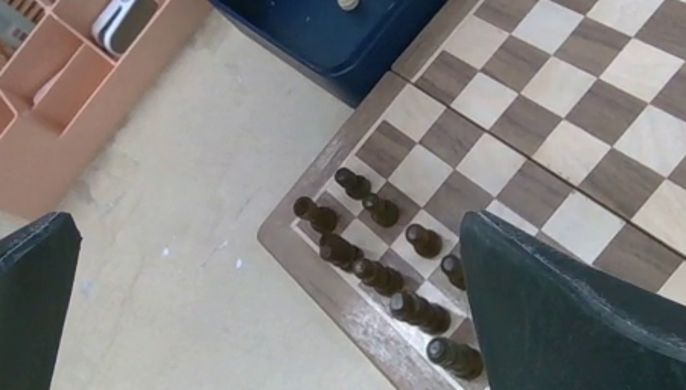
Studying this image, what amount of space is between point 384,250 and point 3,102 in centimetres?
37.8

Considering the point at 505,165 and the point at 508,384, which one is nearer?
the point at 508,384

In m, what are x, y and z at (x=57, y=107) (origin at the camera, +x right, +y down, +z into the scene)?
(-0.254, -0.077, 0.560)

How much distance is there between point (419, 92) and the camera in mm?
427

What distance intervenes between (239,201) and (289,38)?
13.9 centimetres

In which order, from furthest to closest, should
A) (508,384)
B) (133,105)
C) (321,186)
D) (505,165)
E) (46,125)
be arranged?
(133,105) > (46,125) > (321,186) > (505,165) > (508,384)

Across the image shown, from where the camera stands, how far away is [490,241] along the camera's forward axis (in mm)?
133

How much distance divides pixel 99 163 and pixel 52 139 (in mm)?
49

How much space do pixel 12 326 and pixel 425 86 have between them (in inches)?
13.71

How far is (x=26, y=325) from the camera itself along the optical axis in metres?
0.115

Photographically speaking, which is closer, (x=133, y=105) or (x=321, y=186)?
(x=321, y=186)

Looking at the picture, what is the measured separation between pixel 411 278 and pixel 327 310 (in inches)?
2.21

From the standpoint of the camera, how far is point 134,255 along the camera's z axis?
1.707ft

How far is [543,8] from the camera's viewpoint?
0.409 m

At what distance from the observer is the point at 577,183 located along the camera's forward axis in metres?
0.364

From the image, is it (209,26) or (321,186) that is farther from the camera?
(209,26)

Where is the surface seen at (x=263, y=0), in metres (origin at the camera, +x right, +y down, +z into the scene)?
(-0.068, -0.166, 0.553)

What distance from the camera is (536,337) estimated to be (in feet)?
0.369

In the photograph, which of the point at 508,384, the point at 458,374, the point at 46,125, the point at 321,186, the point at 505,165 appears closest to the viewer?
the point at 508,384

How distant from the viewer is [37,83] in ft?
1.859

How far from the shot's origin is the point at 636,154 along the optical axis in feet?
1.172

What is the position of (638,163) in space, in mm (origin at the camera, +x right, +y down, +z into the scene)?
(150, -17, 355)
